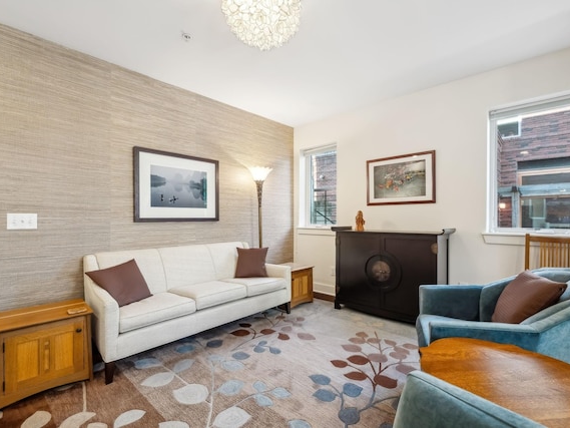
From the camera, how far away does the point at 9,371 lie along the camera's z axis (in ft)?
6.00

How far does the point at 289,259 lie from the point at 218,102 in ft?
8.25

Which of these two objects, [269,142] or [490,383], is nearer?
[490,383]

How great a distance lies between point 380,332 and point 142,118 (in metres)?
3.29

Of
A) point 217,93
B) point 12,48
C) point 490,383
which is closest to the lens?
point 490,383

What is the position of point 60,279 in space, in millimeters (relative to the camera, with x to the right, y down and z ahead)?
(-1914, 556, 2516)

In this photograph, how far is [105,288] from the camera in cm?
236

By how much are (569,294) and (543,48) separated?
227 centimetres

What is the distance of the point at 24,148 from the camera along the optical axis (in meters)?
2.36

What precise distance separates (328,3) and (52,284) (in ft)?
10.1

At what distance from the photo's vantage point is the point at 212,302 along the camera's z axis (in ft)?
8.93

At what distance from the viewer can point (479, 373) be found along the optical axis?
1056mm

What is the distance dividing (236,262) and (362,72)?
8.34 feet

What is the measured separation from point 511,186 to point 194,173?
3.44 meters

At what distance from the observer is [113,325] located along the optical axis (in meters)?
2.11

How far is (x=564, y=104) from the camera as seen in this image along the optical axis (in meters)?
2.58

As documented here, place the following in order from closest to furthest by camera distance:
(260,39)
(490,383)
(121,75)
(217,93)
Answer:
(490,383) → (260,39) → (121,75) → (217,93)

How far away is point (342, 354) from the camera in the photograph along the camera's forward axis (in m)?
2.45

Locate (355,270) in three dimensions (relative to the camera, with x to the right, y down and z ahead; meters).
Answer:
(0.86, 0.69, 3.52)

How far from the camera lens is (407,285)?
3062mm

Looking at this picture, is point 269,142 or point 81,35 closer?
point 81,35

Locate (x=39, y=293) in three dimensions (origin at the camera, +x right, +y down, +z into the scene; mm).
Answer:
(-2002, 647, 2410)

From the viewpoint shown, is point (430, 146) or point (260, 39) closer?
point (260, 39)
